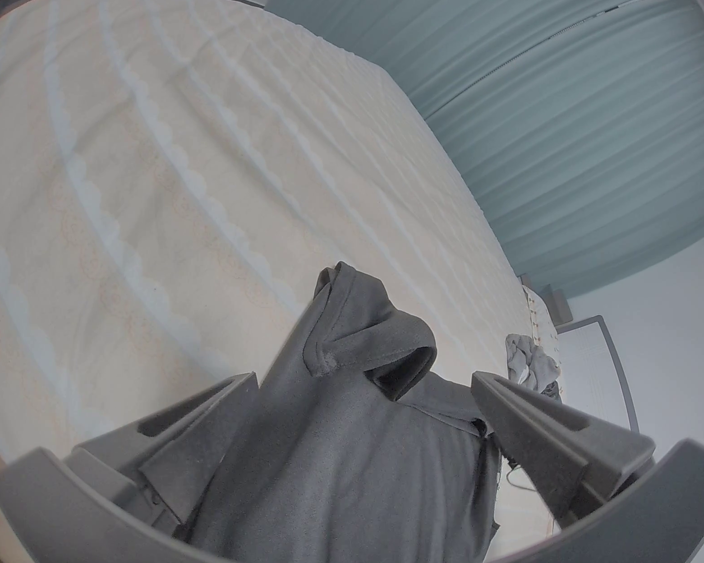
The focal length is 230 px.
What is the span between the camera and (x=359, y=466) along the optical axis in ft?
0.554

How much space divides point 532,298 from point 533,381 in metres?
0.956

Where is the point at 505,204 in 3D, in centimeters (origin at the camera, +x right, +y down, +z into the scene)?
(98.1, -48.3, 126.2)

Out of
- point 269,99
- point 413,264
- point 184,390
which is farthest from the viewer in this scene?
point 413,264

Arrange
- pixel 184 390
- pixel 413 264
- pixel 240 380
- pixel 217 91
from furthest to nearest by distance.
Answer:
pixel 413 264
pixel 217 91
pixel 184 390
pixel 240 380

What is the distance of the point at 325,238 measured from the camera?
0.237 metres

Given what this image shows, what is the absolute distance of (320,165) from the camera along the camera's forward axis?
0.882 feet

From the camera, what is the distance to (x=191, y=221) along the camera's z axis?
149 millimetres

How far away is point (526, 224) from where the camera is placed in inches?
49.83

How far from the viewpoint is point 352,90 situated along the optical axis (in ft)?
1.485

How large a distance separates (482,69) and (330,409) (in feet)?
5.322

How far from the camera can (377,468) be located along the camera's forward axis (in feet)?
0.589

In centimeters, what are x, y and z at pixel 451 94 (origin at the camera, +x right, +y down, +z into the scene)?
(56.5, -107.8, 103.4)

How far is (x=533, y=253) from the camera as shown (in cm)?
135.1

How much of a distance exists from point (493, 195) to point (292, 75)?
140.6 cm

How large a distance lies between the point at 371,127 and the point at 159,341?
1.649ft

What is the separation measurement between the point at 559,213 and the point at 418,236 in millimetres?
1446

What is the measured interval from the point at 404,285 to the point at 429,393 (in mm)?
141

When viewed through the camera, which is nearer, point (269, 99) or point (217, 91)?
point (217, 91)

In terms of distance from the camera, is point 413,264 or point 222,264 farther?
point 413,264

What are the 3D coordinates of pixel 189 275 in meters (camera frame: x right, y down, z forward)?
(-0.110, -0.003, 0.140)

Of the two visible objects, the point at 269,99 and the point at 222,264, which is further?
the point at 269,99

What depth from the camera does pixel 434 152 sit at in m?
0.794
